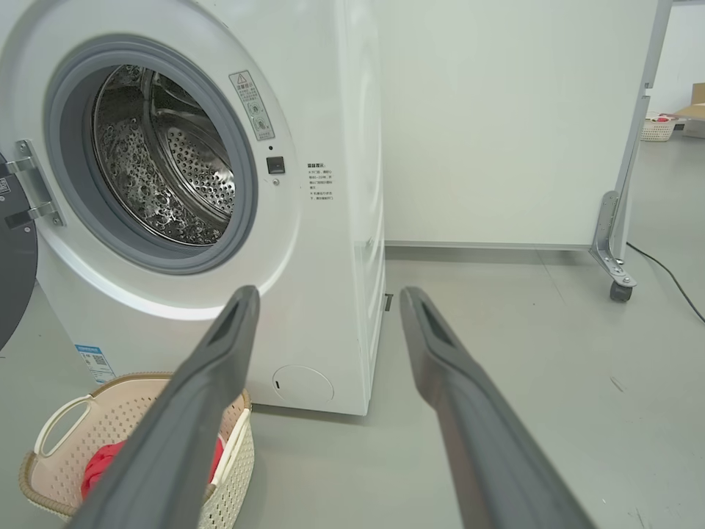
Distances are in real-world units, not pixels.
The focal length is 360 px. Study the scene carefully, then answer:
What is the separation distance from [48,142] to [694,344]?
122.7 centimetres

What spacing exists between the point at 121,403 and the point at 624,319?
3.468 ft

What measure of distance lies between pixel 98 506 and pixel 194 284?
540mm

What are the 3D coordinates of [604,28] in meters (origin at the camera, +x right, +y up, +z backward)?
(0.521, 0.490, -0.810)

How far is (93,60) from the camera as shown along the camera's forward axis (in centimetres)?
41.4

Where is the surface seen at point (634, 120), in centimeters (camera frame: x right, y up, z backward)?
(63.7, 32.7, -88.8)

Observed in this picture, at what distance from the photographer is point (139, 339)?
0.592 metres

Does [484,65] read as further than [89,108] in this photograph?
Yes

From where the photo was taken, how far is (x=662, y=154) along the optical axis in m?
2.140

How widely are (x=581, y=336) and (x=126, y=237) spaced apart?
927 mm

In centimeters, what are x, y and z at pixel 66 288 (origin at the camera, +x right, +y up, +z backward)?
(-49.7, -3.9, -56.5)

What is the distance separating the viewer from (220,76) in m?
0.409

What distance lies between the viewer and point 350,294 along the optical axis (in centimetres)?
49.2

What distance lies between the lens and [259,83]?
405 millimetres

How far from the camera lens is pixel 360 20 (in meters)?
0.470

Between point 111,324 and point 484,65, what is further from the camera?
point 484,65

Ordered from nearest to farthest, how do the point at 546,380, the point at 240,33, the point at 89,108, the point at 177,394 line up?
the point at 177,394 → the point at 240,33 → the point at 89,108 → the point at 546,380

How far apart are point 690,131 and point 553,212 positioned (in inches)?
95.33

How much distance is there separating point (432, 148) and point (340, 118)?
2.068 feet

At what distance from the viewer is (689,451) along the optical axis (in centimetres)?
56.2

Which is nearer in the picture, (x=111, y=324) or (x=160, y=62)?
(x=160, y=62)

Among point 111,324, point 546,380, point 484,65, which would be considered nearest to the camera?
point 111,324

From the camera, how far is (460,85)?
901mm
